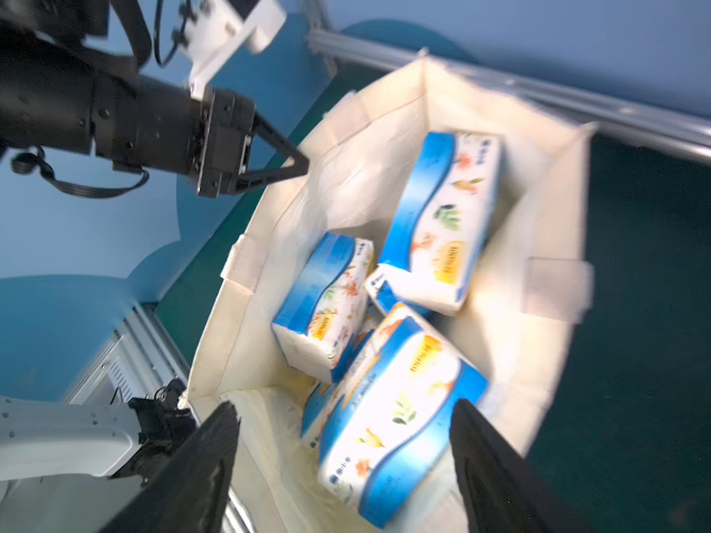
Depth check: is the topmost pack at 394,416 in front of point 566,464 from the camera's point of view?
yes
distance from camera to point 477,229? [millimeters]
It's 254mm away.
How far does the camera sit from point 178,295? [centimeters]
Depth: 63.3cm.
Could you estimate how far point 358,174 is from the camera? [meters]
Around 0.324m.
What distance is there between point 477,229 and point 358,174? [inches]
I'd say 5.4in.
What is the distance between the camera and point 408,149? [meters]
The camera is 0.333m from point 408,149.
